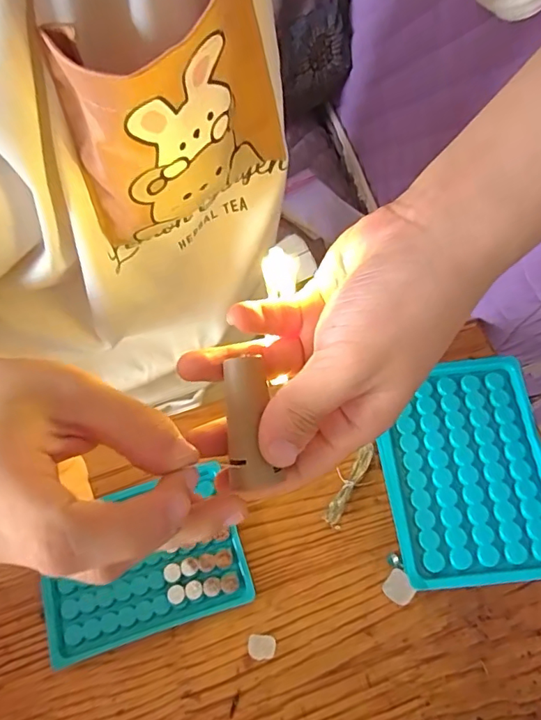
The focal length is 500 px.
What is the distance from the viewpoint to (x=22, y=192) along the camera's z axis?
0.770 ft

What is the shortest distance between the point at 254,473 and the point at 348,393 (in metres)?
0.05

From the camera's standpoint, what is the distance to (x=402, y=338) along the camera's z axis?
161mm

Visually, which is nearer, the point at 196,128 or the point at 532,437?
the point at 196,128

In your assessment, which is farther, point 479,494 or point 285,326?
point 479,494

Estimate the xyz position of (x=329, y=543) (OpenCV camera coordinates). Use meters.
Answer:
(0.040, 0.126, 0.346)

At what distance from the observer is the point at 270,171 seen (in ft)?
0.94

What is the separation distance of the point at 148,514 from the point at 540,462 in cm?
25.9

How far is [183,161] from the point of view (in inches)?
8.64

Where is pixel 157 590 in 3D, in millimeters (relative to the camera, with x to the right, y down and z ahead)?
(-75, 152, 332)

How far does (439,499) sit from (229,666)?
0.17m

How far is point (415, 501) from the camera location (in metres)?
0.30

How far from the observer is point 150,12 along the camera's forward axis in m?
0.18

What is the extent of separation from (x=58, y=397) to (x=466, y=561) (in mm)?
241

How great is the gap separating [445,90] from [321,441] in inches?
12.86

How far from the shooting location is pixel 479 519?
29.7cm

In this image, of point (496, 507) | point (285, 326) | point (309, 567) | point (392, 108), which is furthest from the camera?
point (392, 108)

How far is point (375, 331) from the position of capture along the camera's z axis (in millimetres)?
161

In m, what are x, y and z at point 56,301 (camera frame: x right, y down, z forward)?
(-0.142, -0.039, 0.334)

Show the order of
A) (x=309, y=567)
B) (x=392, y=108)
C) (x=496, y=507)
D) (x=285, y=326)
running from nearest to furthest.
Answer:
(x=285, y=326) → (x=496, y=507) → (x=309, y=567) → (x=392, y=108)

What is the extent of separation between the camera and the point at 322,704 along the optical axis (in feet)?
1.01

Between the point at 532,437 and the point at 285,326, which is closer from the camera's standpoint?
the point at 285,326

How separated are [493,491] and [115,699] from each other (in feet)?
0.87
